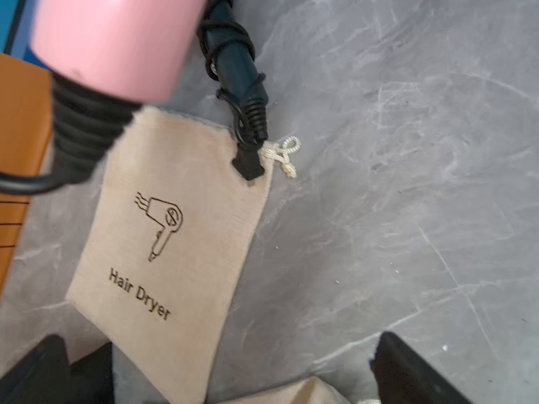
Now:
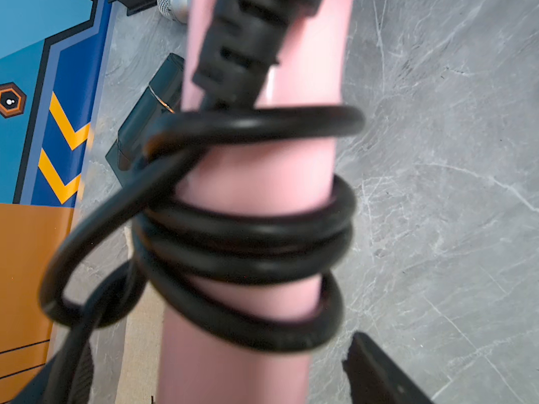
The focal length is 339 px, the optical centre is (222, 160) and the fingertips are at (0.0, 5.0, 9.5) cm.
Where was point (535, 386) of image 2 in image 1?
[513, 335]
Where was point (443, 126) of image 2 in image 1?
[500, 30]
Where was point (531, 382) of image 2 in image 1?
[509, 329]
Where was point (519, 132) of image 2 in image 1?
out of view
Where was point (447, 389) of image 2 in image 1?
[412, 319]
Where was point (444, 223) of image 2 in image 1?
[464, 146]
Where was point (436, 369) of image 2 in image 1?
[406, 297]
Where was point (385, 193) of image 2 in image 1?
[404, 101]
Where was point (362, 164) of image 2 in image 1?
[387, 65]
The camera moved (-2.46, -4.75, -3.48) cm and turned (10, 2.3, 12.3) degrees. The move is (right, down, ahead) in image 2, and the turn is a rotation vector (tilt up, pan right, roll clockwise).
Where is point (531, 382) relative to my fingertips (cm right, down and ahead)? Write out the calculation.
Match in image 1: (509, 329)
Lens distortion: small, but non-square pixels can throw off triangulation
Depth ≈ 22.0 cm
Right of the camera ≈ 20.1 cm
Down from the camera ≈ 13.5 cm
From the fingertips = (right, down, depth) - fingertips = (20.1, 13.5, 22.0) - (0.0, 5.0, 9.5) = (20.1, 8.5, 12.5) cm
Between the fingers? no
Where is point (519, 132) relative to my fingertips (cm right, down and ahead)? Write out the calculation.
Match in image 1: out of view, so can't triangulate
Depth ≈ 24.2 cm
Right of the camera = (x - centre x) · depth / focal length = (519 - 222) · 24.2 / 339 = 21.2 cm
Down from the camera = (y - centre y) · depth / focal length = (132 - 160) · 24.2 / 339 = -2.0 cm
From the fingertips = (right, down, depth) - fingertips = (21.2, -2.0, 24.2) - (0.0, 5.0, 9.5) = (21.2, -7.0, 14.7) cm
Between the fingers? no
